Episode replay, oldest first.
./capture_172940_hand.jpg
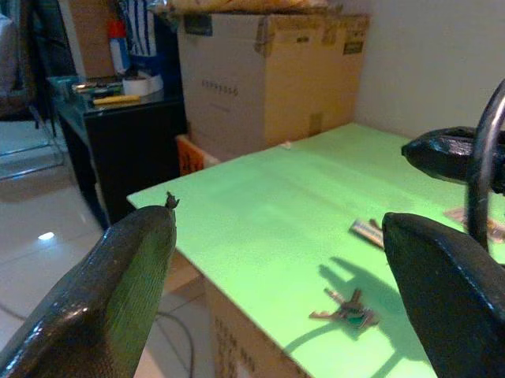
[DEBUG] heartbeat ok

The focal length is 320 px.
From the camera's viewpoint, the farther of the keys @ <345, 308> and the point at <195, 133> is the point at <195, 133>.
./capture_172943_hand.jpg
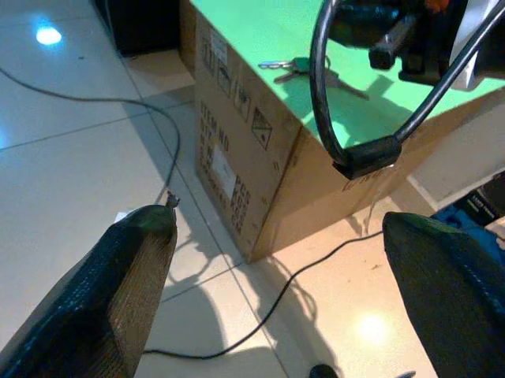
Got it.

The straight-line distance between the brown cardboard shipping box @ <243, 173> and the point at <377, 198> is 0.478 metres.
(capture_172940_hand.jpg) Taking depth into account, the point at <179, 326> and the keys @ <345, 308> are 0.694 metres apart.
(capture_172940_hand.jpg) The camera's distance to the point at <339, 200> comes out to 0.477 metres.
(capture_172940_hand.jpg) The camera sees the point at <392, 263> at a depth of 0.095 metres.
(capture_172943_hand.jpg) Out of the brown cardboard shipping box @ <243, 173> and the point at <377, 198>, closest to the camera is the brown cardboard shipping box @ <243, 173>.
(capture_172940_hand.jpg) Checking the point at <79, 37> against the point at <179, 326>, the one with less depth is the point at <179, 326>.
